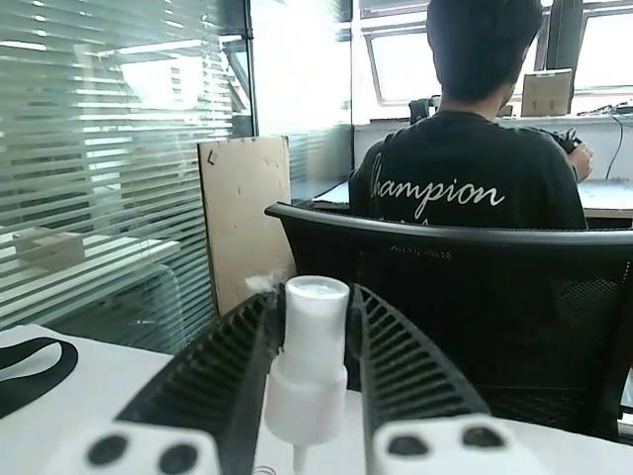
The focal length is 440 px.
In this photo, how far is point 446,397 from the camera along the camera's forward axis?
0.09 m

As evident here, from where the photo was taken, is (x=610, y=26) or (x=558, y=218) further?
(x=610, y=26)

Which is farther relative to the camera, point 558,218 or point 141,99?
point 141,99

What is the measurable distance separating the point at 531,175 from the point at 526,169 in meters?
0.01

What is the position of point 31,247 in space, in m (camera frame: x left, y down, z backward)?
(0.645, 0.022, -0.985)

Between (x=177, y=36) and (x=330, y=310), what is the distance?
142.6cm

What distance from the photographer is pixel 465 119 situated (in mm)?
848

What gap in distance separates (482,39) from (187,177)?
960 millimetres

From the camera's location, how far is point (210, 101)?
148.8 centimetres

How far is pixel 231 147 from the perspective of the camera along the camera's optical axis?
1.36 meters

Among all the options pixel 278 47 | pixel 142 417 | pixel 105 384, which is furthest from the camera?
pixel 278 47

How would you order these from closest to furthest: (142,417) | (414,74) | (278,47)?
(142,417) < (278,47) < (414,74)

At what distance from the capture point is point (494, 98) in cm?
86.1

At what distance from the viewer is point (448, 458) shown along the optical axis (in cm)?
7.0

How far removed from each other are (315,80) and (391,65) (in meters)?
0.74

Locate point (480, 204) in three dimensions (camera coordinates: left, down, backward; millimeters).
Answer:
(-275, -59, -786)

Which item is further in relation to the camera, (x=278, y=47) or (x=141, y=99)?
(x=278, y=47)

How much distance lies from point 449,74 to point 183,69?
87.1 centimetres

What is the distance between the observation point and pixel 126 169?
1204 mm

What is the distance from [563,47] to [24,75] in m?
2.37

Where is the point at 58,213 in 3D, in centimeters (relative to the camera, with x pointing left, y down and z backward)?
(61.5, -5.7, -103.9)

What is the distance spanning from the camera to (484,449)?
7.2 centimetres

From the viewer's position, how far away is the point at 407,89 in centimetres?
264.0
